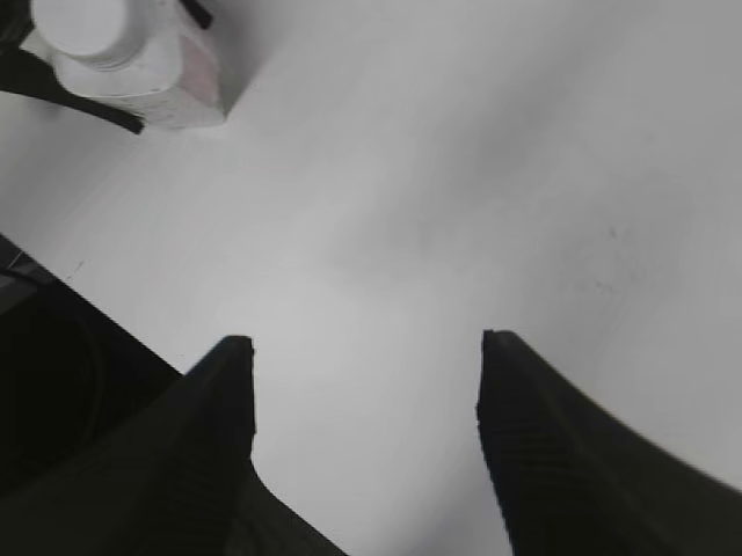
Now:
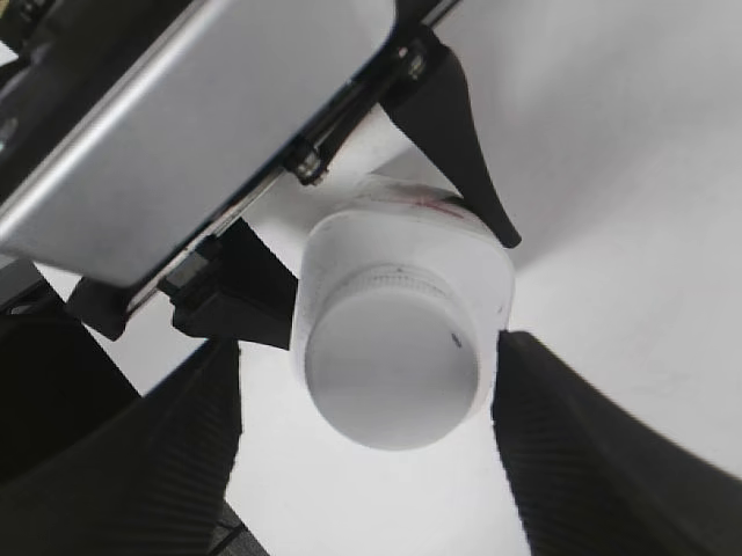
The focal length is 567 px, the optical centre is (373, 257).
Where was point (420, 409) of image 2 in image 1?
[151, 39]
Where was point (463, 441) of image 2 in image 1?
[274, 211]
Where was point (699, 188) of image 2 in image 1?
out of view
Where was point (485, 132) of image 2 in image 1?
out of view
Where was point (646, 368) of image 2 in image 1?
[372, 120]
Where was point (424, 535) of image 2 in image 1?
[267, 294]
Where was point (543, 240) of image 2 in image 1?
[284, 52]
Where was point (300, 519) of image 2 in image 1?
[175, 314]
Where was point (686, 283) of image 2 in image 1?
[377, 56]
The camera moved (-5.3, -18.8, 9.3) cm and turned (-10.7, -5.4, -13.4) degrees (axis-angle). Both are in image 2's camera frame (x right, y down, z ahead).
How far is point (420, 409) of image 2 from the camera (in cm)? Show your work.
Same point in image 1: (151, 39)
Lens distortion: small
With the camera's turn undone = (151, 39) rotated by (10.7, 5.4, 13.4) degrees = (264, -129)
Parallax in y = -129 − 409 = -538 px
Pixels from centre = -129 − 257 = -386 px
Depth = (focal length × move down − pixels from centre × move ahead) / parallax = (567 × (-18.8) − (-386) × 9.3) / (-538) = (-10659.6 − (-3589.8)) / (-538) = -7069.8 / (-538) = 13.1 cm
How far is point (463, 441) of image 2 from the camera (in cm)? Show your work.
Same point in image 1: (274, 211)
Lens distortion: small
With the camera's turn undone = (274, 211) rotated by (10.7, 5.4, 13.4) degrees = (352, 87)
Parallax in y = 87 − 441 = -354 px
Pixels from centre = 87 − 257 = -170 px
Depth = (focal length × move down − pixels from centre × move ahead) / parallax = (567 × (-18.8) − (-170) × 9.3) / (-354) = (-10659.6 − (-1581)) / (-354) = -9078.6 / (-354) = 25.6 cm
